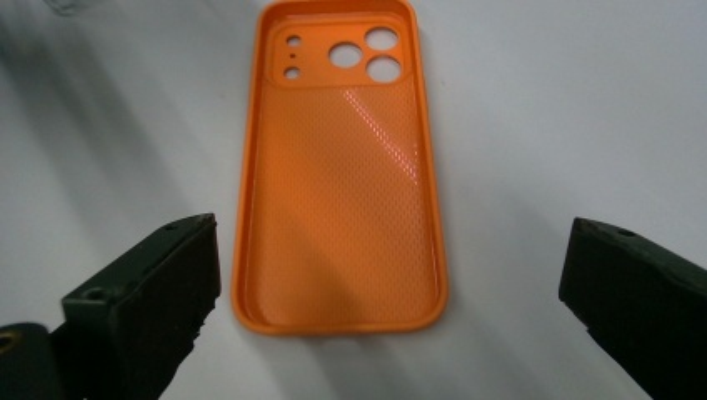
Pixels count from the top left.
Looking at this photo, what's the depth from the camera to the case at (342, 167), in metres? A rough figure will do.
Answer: approx. 0.16 metres
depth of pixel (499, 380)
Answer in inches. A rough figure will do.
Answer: approx. 5 inches
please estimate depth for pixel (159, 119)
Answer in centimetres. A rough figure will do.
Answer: approx. 17 centimetres
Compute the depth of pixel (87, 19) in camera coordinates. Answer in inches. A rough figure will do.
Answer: approx. 8 inches
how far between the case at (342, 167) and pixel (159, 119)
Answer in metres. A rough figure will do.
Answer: approx. 0.09 metres
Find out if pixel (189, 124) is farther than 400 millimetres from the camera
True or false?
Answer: false
